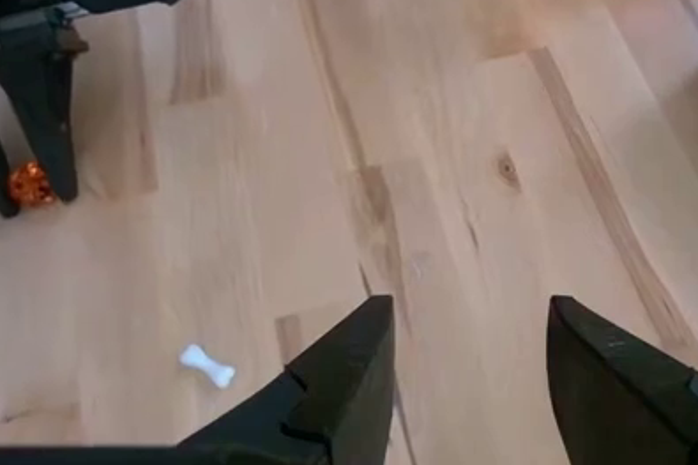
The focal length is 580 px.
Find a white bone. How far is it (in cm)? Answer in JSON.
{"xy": [193, 358], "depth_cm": 25.1}
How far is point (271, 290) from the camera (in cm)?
26.4
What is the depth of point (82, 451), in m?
0.03
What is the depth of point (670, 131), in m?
0.30
